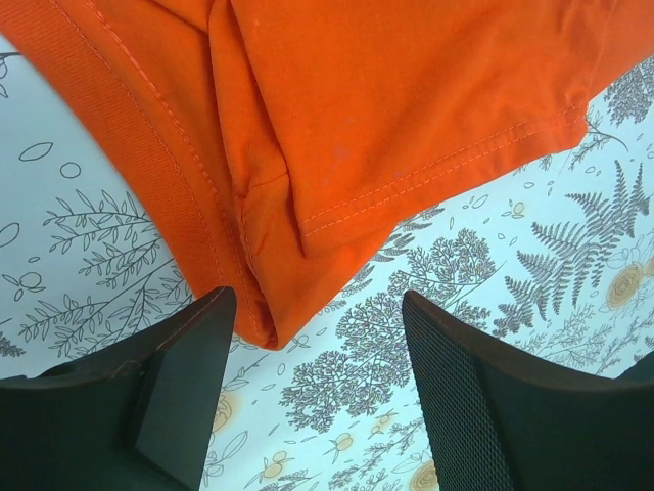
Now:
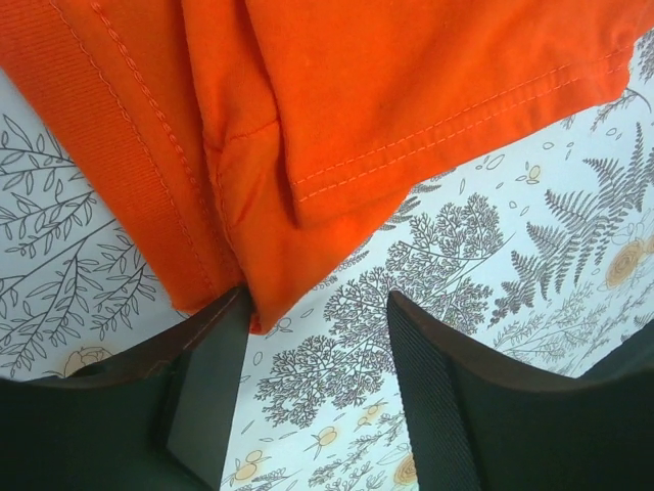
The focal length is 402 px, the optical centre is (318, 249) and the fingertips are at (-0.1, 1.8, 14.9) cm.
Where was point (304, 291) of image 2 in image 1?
[315, 310]
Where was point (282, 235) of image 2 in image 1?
[293, 263]
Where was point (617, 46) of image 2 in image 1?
[571, 104]
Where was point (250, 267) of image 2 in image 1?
[268, 289]
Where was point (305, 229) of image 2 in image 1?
[311, 258]
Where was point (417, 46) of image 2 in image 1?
[395, 115]
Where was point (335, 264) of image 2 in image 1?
[341, 291]
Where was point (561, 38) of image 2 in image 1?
[517, 101]
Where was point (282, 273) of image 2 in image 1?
[294, 295]
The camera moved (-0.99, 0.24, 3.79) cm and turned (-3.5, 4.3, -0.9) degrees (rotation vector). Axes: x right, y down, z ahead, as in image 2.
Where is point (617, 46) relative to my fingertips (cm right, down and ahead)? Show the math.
Match in image 1: (571, 104)
Lens distortion: small
Corrected for the turn = (571, 104) rotated by (3.5, -4.3, 0.9) degrees = (538, 86)
Parallax in x = 538 − 617 = -79 px
Pixels from centre = 538 − 318 = 220 px
Depth = (focal length × move right − pixels from centre × move ahead) / parallax = (402 × (-0.99) − 220 × 3.79) / (-79) = (-397.98 − 833.8) / (-79) = -1231.78 / (-79) = 15.6 cm
Right of the camera ≈ 11.8 cm
Down from the camera ≈ -8.0 cm
Offset = (right, down, depth) − fingertips = (11.8, -8.0, 15.6) − (-0.1, 1.8, 14.9) = (11.9, -9.8, 0.7) cm
Would the fingertips close on that exact spot? no
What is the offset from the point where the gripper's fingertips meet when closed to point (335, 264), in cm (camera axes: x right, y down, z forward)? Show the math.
Match in image 1: (341, 291)
Lens distortion: small
Corrected for the turn = (341, 291) rotated by (3.5, -4.3, 0.9) degrees = (310, 266)
Parallax in x = 310 − 335 = -25 px
Pixels from centre = 310 − 318 = -8 px
Depth = (focal length × move right − pixels from centre × move ahead) / parallax = (402 × (-0.99) − (-8) × 3.79) / (-25) = (-397.98 − (-30.32)) / (-25) = -367.66 / (-25) = 14.7 cm
Right of the camera = (x − centre x) × depth / focal length = (335 − 318) × 14.7 / 402 = 0.6 cm
Down from the camera = (y − centre y) × depth / focal length = (264 − 249) × 14.7 / 402 = 0.5 cm
Offset = (right, down, depth) − fingertips = (0.6, 0.5, 14.7) − (-0.1, 1.8, 14.9) = (0.7, -1.3, -0.2) cm
Would the fingertips close on that exact spot? maybe
